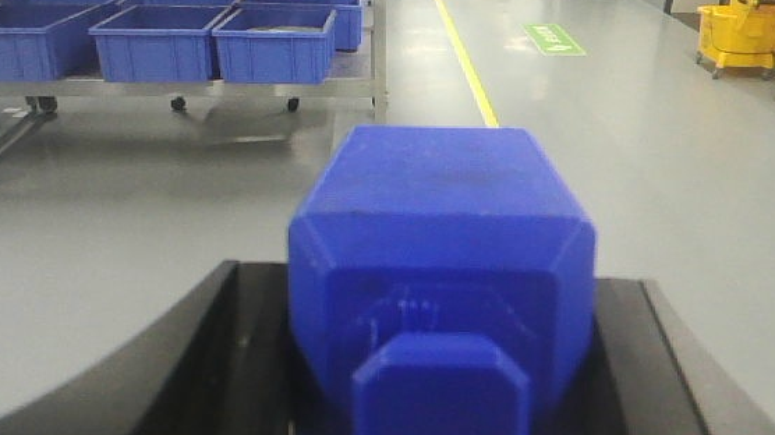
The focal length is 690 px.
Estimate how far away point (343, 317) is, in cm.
8.6
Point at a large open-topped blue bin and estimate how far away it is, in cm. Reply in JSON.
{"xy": [441, 243], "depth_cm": 8.7}
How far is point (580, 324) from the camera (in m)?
0.089
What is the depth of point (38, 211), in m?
2.243
